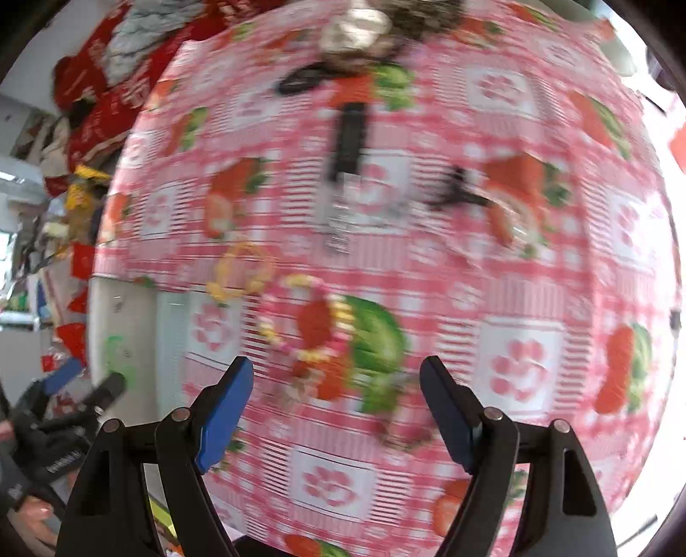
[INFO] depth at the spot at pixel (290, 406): 190 millimetres
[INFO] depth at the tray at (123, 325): 257 millimetres
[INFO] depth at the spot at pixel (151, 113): 306 millimetres
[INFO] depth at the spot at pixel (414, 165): 186 millimetres
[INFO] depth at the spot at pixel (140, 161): 302 millimetres
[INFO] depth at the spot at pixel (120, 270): 283 millimetres
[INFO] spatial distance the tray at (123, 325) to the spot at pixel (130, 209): 172 millimetres
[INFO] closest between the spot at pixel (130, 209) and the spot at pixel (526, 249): the spot at pixel (526, 249)
